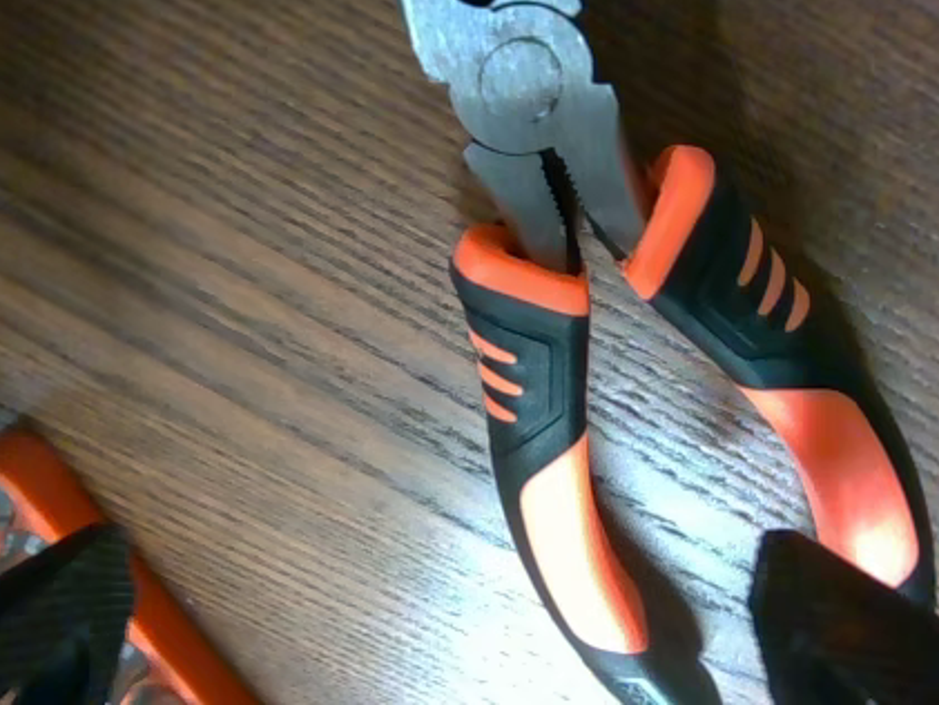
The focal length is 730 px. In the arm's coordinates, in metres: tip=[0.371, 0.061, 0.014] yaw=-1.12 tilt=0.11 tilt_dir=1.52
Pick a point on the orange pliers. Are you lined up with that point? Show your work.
Orange pliers: pixel (534, 369)
Going straight down, the gripper lands at: (454, 460)
Gap right in the picture ≈ 0.010 m
Gap up in the picture ≈ 0.026 m
Picture right, in the arm's axes = (cos(yaw), sin(yaw)) = (cos(-1.12), sin(-1.12)) = (0.436, -0.900)
Picture up, in the arm's axes = (-sin(yaw), cos(yaw)) = (0.900, 0.436)
Move = gap right · picture right + gap up · picture up = 0.010 · (0.436, -0.900) + 0.026 · (0.900, 0.436) = (0.028, 0.002) m
New position = tip + move = (0.371, 0.061) + (0.028, 0.002) = (0.399, 0.063) m
Length of the move = √(0.028² + 0.002²) = 0.028 m
Lined up (within 0.02 m)? 0.028 ≥ 0.02, so no
